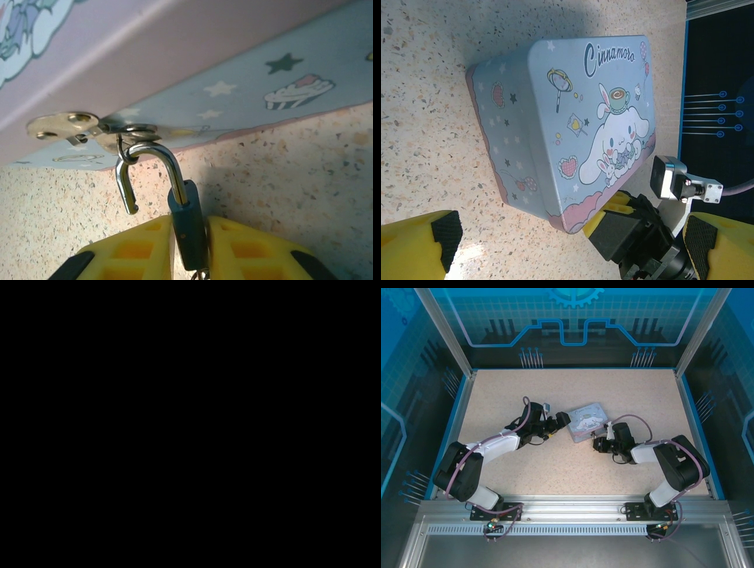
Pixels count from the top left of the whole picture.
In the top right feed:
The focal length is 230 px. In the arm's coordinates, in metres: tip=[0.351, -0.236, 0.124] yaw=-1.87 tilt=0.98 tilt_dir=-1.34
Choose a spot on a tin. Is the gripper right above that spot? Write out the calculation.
Tin: at (573, 117)
Going straight down, the gripper lands at: (449, 183)
Gap right in the image ≈ 0.046 m
Gap up in the image ≈ 0.047 m
Image right, in the arm's axes = (cos(yaw), sin(yaw)) = (cos(-1.87), sin(-1.87)) = (-0.295, -0.956)
Image up, in the arm's axes = (-sin(yaw), cos(yaw)) = (0.956, -0.295)
Move = gap right * image right + gap up * image up = 0.046 * (-0.295, -0.956) + 0.047 * (0.956, -0.295) = (0.031, -0.058) m
New position = tip + move = (0.351, -0.236) + (0.031, -0.058) = (0.382, -0.294) m
Distance to move = sqrt(0.031^2 + (-0.058)^2) = 0.066 m
Lined up (within 0.02 m)? 0.066 >= 0.02, so no
